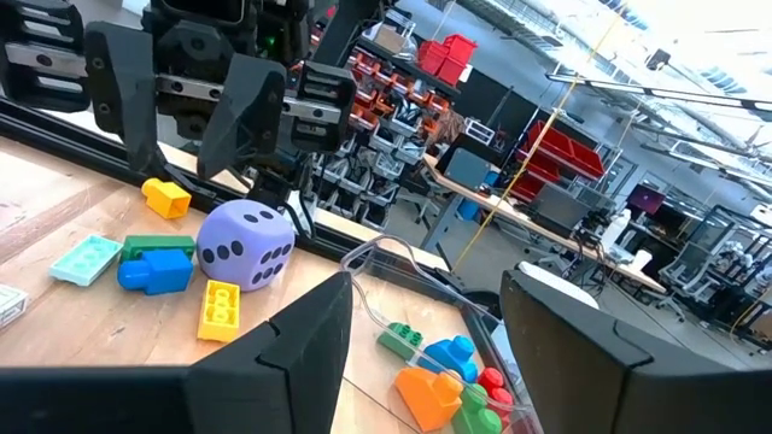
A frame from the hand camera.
From the camera's view, to sweep the green brick at (x=140, y=242) away from the gripper, do you sweep to the right?
No.
If the gripper slid straight sideways into the yellow brick at (x=218, y=321), which side of the yellow brick at (x=218, y=321), as the camera sees it, would take the hit, left or right?
Right.
